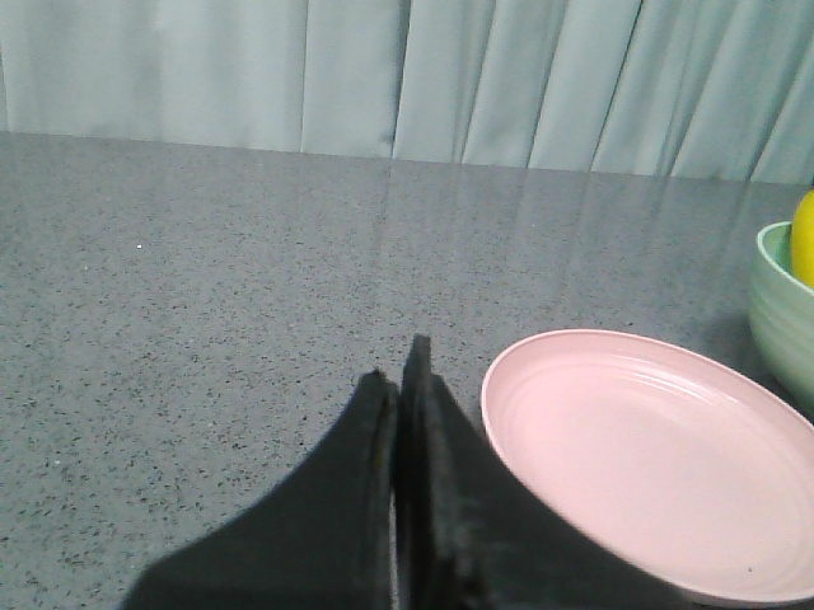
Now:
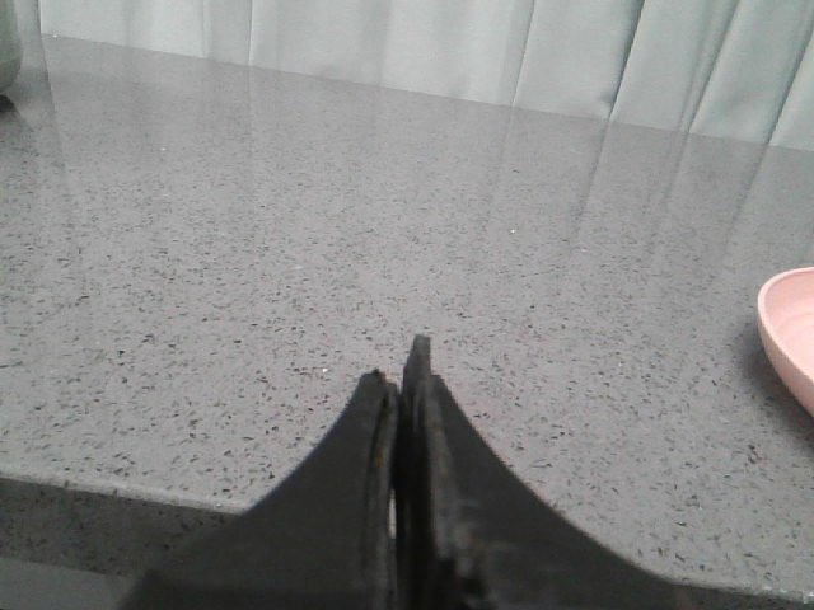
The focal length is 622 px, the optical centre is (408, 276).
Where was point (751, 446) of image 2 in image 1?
hidden
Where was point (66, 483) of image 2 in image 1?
out of view
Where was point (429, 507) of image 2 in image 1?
on the gripper
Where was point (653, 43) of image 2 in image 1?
[419, 87]
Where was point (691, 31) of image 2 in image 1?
[450, 74]
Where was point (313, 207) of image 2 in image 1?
[87, 331]
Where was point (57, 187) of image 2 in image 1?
out of view
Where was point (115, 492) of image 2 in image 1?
out of view
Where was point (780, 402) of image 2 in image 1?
hidden
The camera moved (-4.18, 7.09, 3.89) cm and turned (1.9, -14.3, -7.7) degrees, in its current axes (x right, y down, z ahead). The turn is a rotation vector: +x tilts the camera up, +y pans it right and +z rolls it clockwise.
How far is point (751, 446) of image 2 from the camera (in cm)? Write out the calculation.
In image 1: hidden, so can't triangulate
Depth by eye ≈ 23.3 cm
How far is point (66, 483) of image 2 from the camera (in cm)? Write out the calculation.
In image 1: out of view, so can't triangulate
Depth by eye ≈ 18.1 cm
